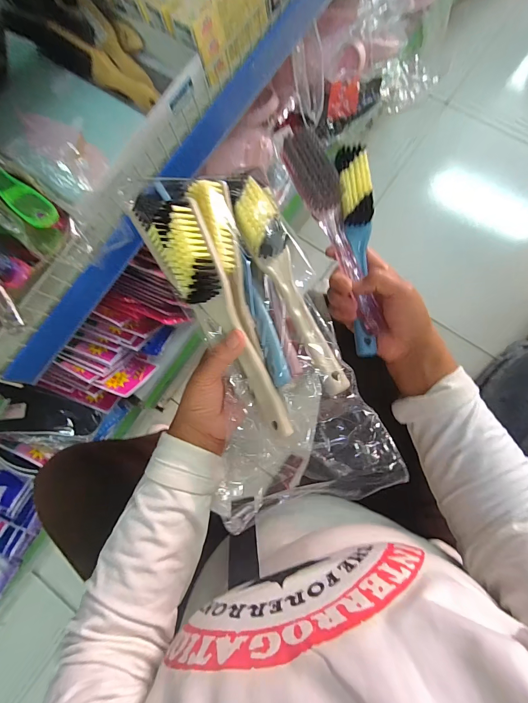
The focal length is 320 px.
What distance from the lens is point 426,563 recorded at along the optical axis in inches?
9.69

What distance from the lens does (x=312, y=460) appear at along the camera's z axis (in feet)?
0.954

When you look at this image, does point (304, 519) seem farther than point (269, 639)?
Yes

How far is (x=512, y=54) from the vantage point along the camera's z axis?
1336 millimetres

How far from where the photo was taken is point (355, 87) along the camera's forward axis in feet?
2.253

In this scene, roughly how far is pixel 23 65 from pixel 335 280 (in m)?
0.526

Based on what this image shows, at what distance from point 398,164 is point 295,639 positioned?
1.460 m

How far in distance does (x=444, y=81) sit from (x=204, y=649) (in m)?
1.537

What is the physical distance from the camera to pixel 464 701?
0.505 feet

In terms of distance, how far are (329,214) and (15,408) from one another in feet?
2.366

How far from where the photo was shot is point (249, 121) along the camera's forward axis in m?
0.624

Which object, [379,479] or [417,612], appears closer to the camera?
[417,612]

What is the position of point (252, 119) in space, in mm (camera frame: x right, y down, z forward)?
(-22, -461, 626)

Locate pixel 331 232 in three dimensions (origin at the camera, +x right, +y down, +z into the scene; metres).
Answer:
(0.075, -0.132, 0.350)

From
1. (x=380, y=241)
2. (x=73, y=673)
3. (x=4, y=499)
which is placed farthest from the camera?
(x=380, y=241)

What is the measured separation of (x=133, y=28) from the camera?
433 mm

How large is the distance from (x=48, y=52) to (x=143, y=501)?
0.587 metres

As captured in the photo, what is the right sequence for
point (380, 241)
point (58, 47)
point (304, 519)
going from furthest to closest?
point (380, 241) → point (58, 47) → point (304, 519)

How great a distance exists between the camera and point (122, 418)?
29.27 inches

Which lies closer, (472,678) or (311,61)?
(472,678)

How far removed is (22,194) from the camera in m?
0.367

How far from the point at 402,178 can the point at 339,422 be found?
1.312m

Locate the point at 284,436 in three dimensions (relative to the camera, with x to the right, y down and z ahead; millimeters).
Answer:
(19, 79, 292)
